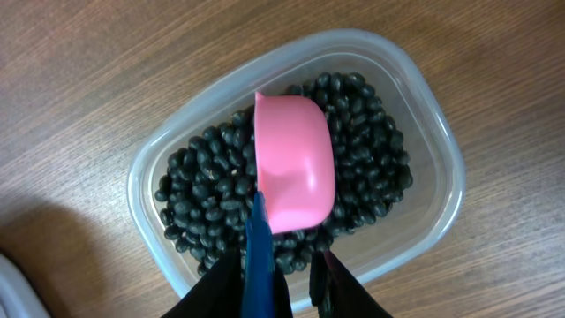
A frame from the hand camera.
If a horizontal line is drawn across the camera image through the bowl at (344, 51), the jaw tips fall below it.
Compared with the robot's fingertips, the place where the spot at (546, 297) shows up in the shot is lower.
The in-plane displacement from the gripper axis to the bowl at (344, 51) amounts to 0.030 m to the right and 0.061 m up.
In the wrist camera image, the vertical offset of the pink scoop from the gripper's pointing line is 0.023 m up.
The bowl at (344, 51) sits 0.098 m from the gripper's fingertips.
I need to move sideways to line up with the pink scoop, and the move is 0.006 m to the right.
